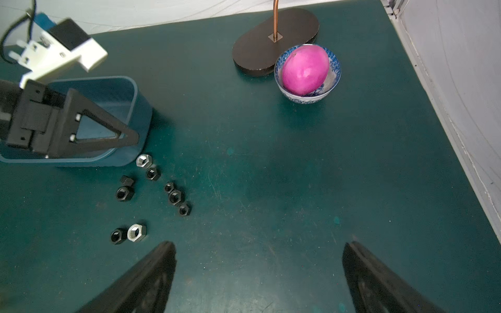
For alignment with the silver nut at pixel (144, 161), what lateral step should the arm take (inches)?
8.6 in to the left

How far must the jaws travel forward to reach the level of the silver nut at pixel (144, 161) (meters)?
0.236 m

